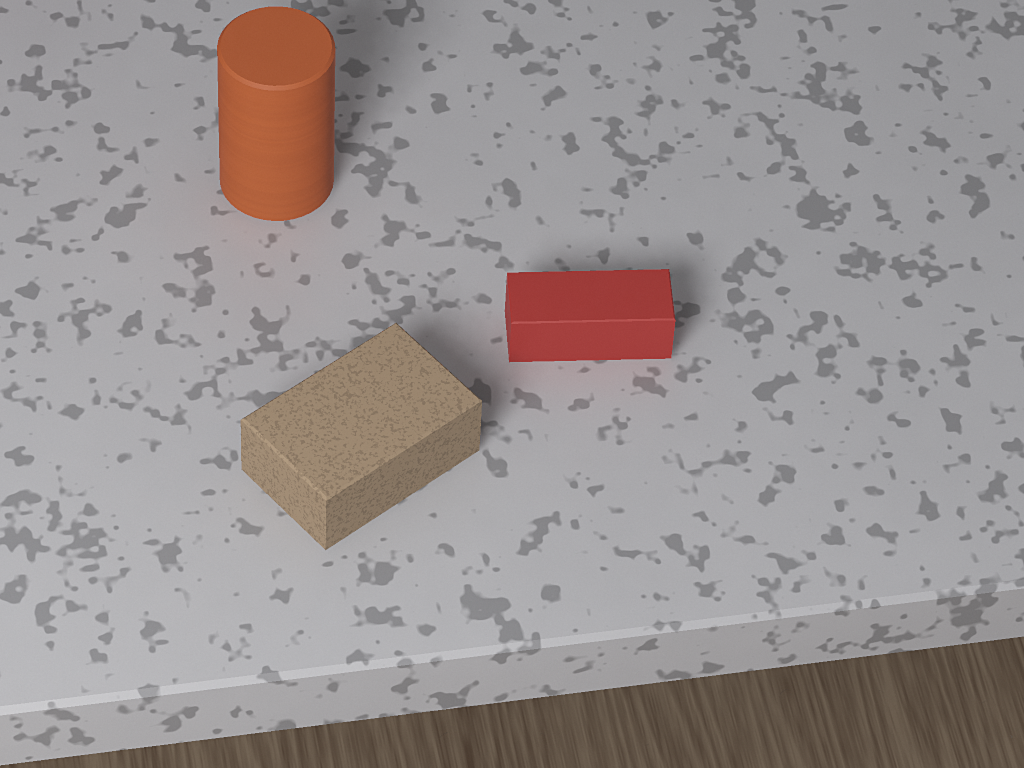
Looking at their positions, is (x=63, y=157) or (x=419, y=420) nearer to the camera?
(x=419, y=420)

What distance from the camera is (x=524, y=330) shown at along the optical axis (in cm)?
134.6

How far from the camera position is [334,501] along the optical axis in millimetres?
1290

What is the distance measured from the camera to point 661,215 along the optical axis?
1.403m

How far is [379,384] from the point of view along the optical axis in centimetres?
131.6

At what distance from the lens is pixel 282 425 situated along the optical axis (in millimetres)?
1304

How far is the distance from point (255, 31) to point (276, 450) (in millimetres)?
150

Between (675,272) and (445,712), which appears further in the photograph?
(445,712)

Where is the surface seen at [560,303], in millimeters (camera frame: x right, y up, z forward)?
(16, 26, 1349)

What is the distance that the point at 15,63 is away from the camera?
1.437 m

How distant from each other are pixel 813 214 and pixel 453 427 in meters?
0.168

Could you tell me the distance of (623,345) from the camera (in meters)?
1.355

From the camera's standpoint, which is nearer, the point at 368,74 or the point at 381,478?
the point at 381,478

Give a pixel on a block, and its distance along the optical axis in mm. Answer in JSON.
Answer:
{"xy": [589, 315], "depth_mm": 1347}

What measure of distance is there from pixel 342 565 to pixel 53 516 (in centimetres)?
9.3

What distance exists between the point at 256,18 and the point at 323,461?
16.1 cm

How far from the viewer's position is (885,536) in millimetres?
1319

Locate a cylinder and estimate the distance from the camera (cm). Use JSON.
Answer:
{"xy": [276, 113], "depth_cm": 135.3}

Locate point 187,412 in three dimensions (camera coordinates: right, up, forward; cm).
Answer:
(-10.4, -0.9, 134.0)
